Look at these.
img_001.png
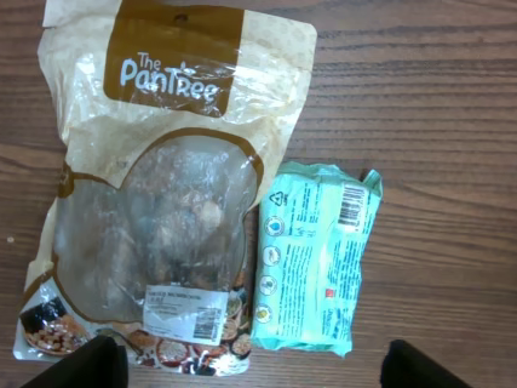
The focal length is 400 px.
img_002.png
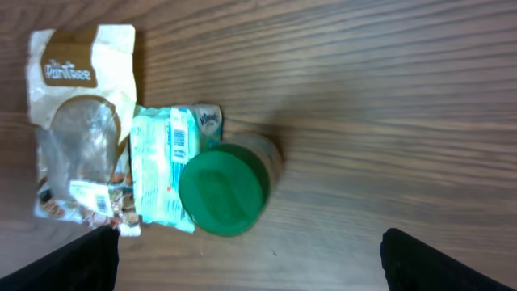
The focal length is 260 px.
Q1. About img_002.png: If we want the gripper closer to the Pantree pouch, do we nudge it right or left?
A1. left

